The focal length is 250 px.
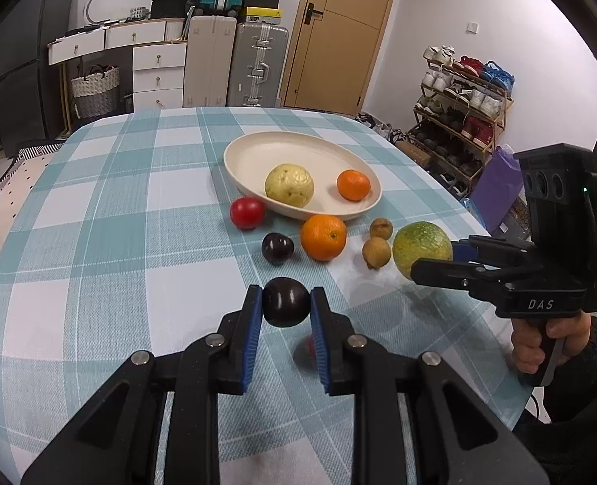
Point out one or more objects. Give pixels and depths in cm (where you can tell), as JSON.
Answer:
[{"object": "dark plum", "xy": [285, 308], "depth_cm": 11.2}, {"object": "small orange", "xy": [353, 184], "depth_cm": 27.8}, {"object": "red tomato", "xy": [246, 212], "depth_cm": 21.0}, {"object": "cream plate", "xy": [253, 186]}, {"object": "yellow fruit", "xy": [289, 180], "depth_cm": 21.6}]

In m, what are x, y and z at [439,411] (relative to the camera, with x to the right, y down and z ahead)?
(0.039, 0.046, 0.047)

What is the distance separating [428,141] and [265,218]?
1.736 metres

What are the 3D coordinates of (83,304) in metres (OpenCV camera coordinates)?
(-0.160, 0.051, 0.129)

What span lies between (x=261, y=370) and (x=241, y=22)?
1.787 metres

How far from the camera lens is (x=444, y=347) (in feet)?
0.589

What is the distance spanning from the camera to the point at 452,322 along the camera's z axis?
201 mm

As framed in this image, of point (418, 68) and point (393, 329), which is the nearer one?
point (393, 329)

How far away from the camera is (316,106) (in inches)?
84.89

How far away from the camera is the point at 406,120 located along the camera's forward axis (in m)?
1.862

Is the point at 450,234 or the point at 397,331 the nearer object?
the point at 397,331

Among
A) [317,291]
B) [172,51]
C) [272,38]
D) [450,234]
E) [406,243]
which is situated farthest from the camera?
[272,38]

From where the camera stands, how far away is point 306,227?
20.6 centimetres

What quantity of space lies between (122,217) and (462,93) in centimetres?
180.2

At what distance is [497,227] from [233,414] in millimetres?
1608

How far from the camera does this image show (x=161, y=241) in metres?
0.192

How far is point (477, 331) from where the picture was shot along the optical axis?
0.198 m

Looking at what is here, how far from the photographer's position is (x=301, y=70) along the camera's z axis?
1.812m
